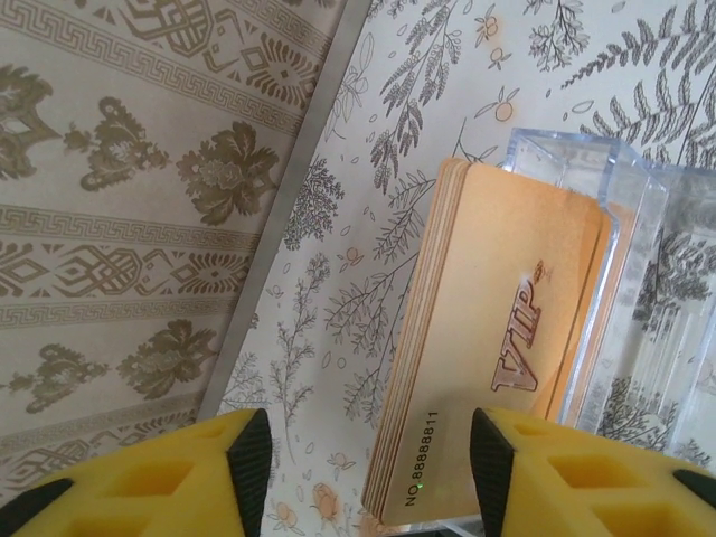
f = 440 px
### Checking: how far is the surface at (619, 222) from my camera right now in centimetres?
10.7

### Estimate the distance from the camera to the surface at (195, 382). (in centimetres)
34.4

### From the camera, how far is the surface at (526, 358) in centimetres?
10.6

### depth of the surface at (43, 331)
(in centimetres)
23.7

